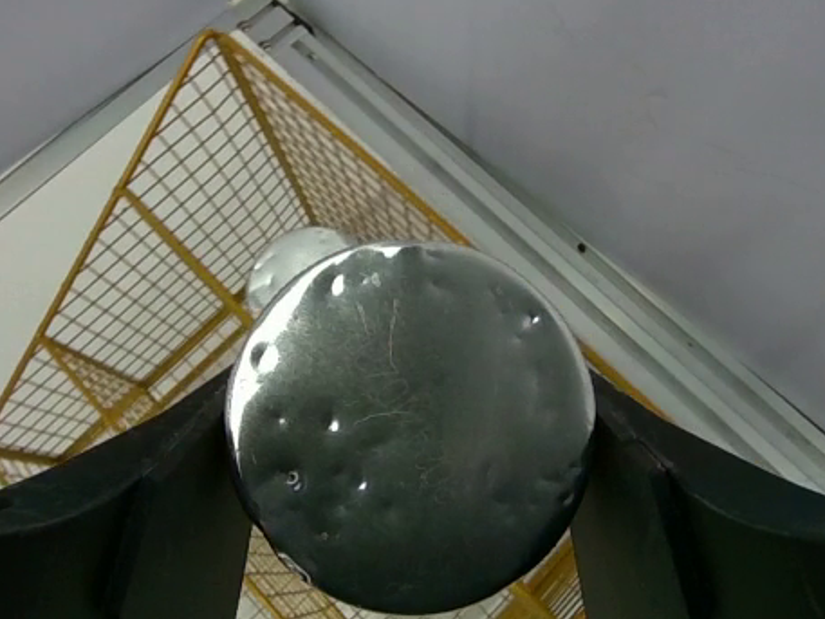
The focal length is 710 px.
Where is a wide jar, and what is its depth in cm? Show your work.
Position in the image: (412, 423)
Opposite edges: (410, 244), (410, 614)
Span in the image = 614 - 244 = 370 px
Physical span ≈ 5.4 cm
Depth = focal length · physical span / span in the image = 710 · 5.4 / 370 = 10.4 cm
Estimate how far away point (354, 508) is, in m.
0.10
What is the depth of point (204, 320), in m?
0.48
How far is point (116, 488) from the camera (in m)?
0.08
